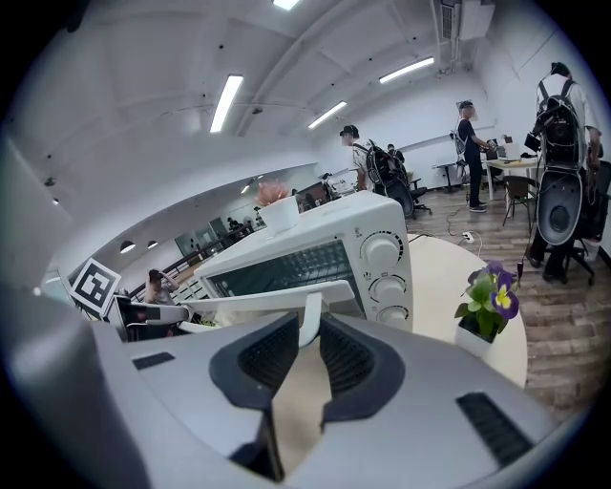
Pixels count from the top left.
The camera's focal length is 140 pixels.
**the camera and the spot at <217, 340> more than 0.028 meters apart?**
yep

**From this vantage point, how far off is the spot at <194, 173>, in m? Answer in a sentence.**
In camera coordinates, the spot at <194, 173> has a depth of 2.53 meters.

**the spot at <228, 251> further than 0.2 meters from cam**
yep

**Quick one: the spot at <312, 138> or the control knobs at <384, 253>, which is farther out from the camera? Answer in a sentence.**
Of the control knobs at <384, 253> and the spot at <312, 138>, the more remote from the camera is the spot at <312, 138>.

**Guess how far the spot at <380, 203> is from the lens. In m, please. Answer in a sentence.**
Looking through the camera, the spot at <380, 203> is about 0.15 meters away.

